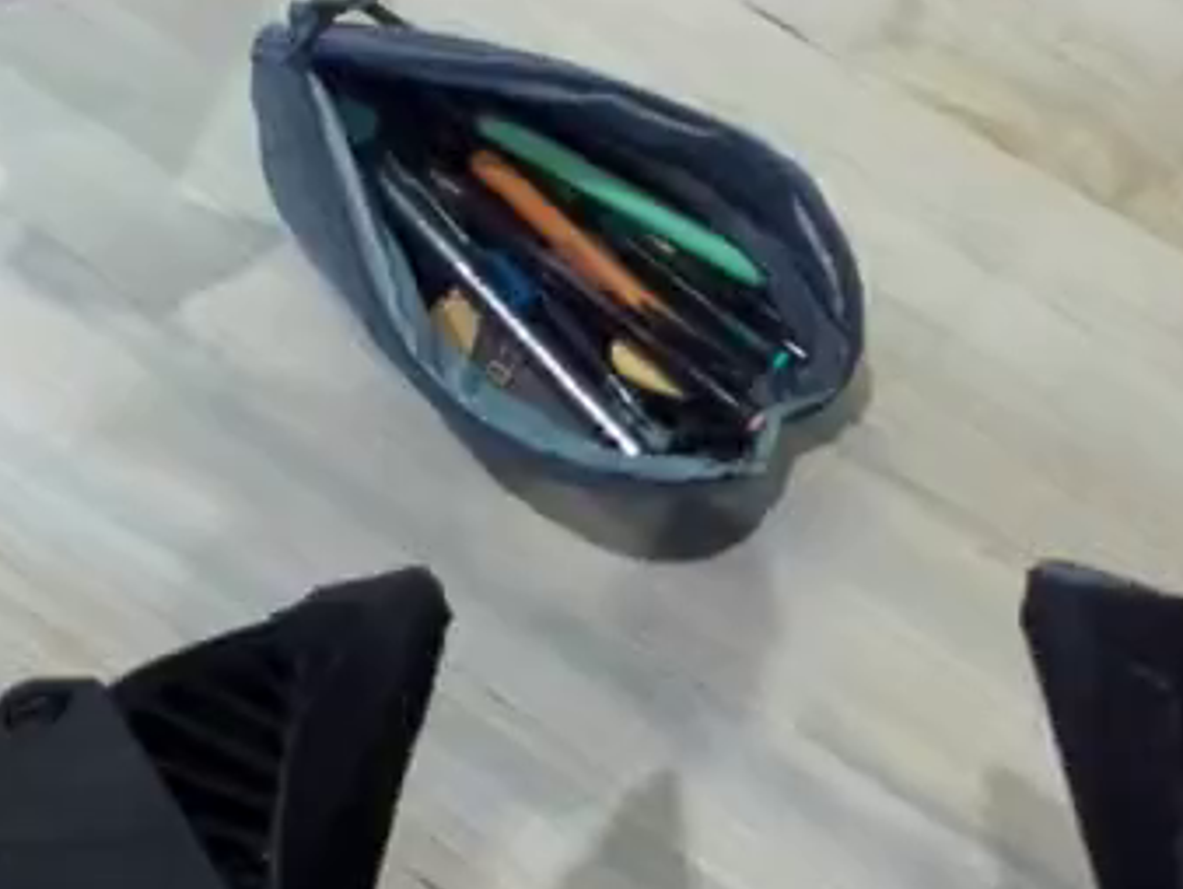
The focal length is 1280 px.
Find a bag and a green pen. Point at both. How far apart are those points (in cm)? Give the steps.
Bag: at (747, 190), depth ≈ 40.1 cm
Green pen: at (519, 141), depth ≈ 43.3 cm
Difference across the image ≈ 8.0 cm
Depth difference = 43.3 - 40.1 = 3.2 cm
Total distance = sqrt(difference across the image^2 + depth difference^2) = sqrt(8.0^2 + 3.2^2) = 8.6 cm
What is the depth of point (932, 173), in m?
0.484
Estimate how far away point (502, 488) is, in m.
0.454
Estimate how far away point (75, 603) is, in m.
0.445
